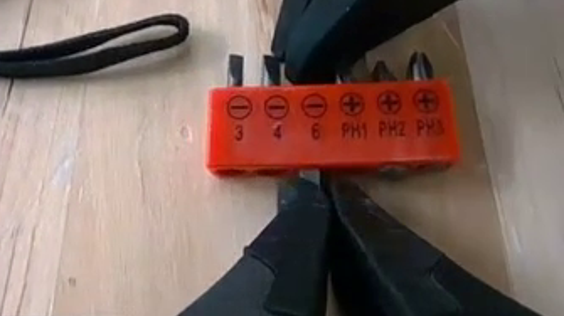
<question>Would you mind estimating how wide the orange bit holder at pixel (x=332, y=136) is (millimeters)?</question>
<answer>18 mm</answer>
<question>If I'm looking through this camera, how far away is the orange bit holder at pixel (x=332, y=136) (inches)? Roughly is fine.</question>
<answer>4 in</answer>
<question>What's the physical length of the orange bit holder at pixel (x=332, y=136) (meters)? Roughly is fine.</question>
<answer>0.05 m</answer>
